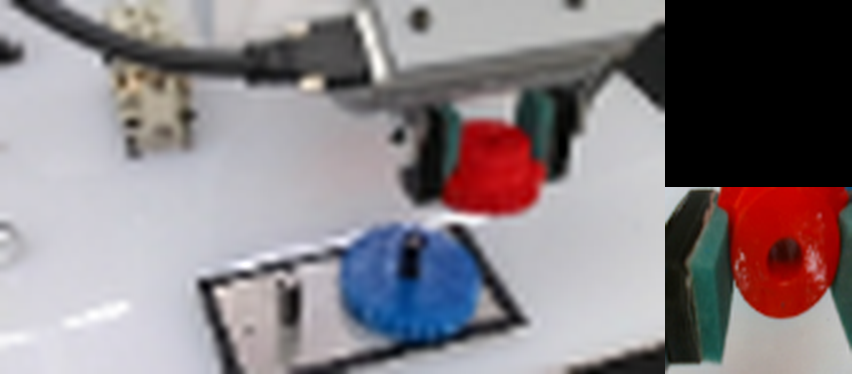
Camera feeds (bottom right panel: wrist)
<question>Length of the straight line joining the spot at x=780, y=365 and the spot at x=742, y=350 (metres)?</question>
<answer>0.099 m</answer>
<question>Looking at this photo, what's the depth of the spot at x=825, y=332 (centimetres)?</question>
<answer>40.0 cm</answer>
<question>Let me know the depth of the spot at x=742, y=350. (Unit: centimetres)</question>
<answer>41.5 cm</answer>
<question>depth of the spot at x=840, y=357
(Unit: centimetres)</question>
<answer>42.9 cm</answer>
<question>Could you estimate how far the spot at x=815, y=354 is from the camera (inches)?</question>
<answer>16.6 in</answer>
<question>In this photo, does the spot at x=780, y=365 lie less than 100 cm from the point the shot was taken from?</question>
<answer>yep</answer>
